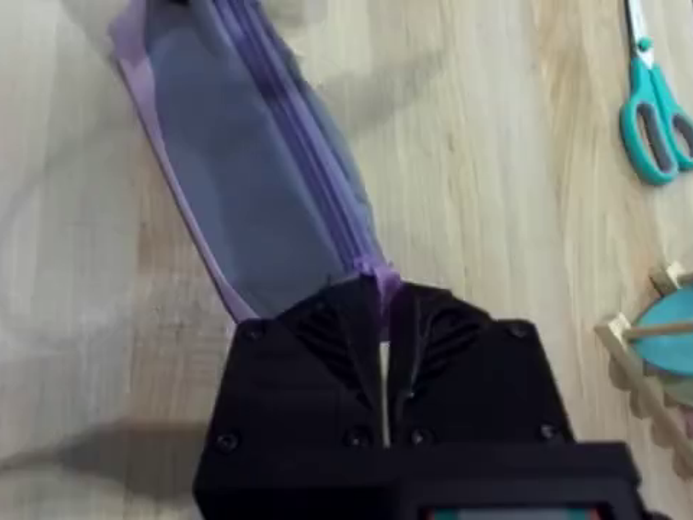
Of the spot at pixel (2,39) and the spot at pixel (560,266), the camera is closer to the spot at pixel (2,39).
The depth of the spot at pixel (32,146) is 286 mm.
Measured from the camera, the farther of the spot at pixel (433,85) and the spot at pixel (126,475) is the spot at pixel (433,85).
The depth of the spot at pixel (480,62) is 376 mm.
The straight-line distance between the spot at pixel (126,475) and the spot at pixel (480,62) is 340 mm.
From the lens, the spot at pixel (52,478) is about 258 mm away.
